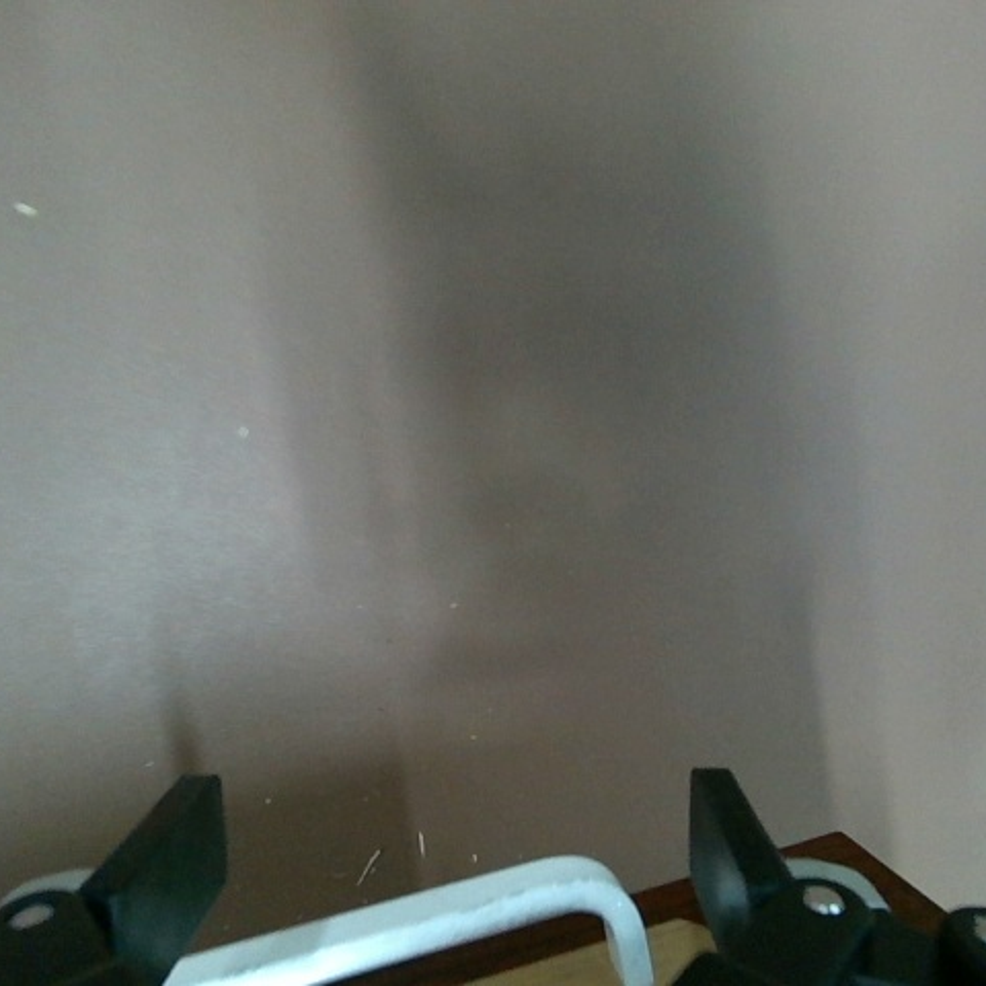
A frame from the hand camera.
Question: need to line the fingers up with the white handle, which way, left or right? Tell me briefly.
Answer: Left, that's it.

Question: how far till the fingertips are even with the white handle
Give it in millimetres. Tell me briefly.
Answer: Around 5 mm to go.

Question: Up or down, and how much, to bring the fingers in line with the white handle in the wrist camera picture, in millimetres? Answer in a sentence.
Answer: Jog 34 mm down.

